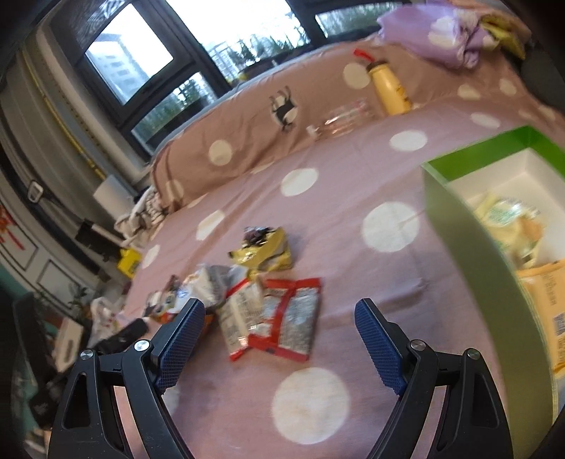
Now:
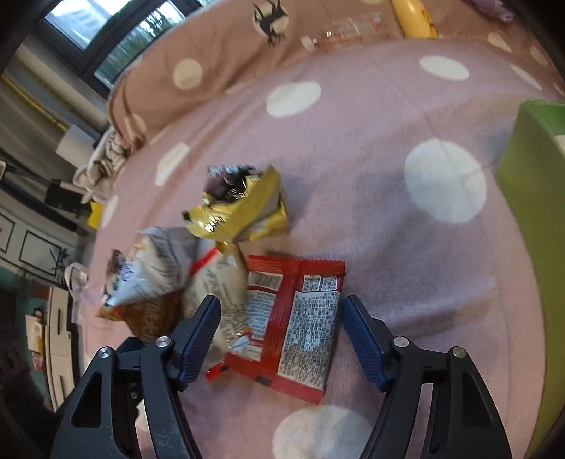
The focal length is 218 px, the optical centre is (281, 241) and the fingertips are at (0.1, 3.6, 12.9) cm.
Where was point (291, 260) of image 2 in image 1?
[291, 281]
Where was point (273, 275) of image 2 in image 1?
[280, 290]
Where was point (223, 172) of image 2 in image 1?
[254, 231]
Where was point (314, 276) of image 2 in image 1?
[304, 288]
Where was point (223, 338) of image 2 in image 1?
[247, 328]
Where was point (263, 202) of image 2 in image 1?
[276, 245]
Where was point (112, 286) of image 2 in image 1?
[167, 301]
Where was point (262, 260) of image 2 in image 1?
[274, 281]
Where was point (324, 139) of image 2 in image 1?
[316, 211]
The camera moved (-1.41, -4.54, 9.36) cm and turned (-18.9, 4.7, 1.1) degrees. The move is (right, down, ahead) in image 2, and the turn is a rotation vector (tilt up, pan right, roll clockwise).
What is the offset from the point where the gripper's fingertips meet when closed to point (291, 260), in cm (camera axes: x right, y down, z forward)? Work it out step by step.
In image 1: (291, 281)
Lens distortion: small
Corrected for the turn = (291, 281) rotated by (18.9, -4.7, -1.1) degrees = (273, 208)
Disparity in y = 208 - 260 = -52 px
Pixels from centre = 208 - 241 = -33 px
Depth = (focal length · move down - pixels from centre · move ahead) / disparity = (218 · (-4.54) - (-33) · 9.36) / (-52) = (-989.72 - (-308.88)) / (-52) = -680.84 / (-52) = 13.1 cm
Right of the camera = (x - centre x) · depth / focal length = (291 - 281) · 13.1 / 218 = 0.6 cm
Down from the camera = (y - centre y) · depth / focal length = (260 - 241) · 13.1 / 218 = 1.1 cm
From the fingertips = (right, down, depth) - fingertips = (0.6, 1.1, 13.1) - (0.1, 3.6, 12.9) = (0.5, -2.5, 0.2) cm
Between the fingers? no
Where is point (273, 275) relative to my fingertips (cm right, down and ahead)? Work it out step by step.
In image 1: (280, 290)
Lens distortion: small
Corrected for the turn = (280, 290) rotated by (18.9, -4.7, -1.1) degrees = (262, 217)
Disparity in y = 217 - 275 = -58 px
Pixels from centre = 217 - 241 = -24 px
Depth = (focal length · move down - pixels from centre · move ahead) / disparity = (218 · (-4.54) - (-24) · 9.36) / (-58) = (-989.72 - (-224.64)) / (-58) = -765.08 / (-58) = 13.2 cm
Right of the camera = (x - centre x) · depth / focal length = (273 - 281) · 13.2 / 218 = -0.5 cm
Down from the camera = (y - centre y) · depth / focal length = (275 - 241) · 13.2 / 218 = 2.1 cm
From the fingertips = (right, down, depth) - fingertips = (-0.5, 2.1, 13.2) - (0.1, 3.6, 12.9) = (-0.6, -1.5, 0.3) cm
Between the fingers? maybe
